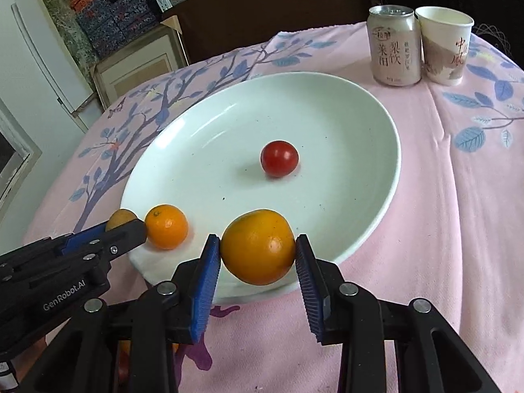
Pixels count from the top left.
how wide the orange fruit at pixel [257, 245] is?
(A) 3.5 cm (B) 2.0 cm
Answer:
(A)
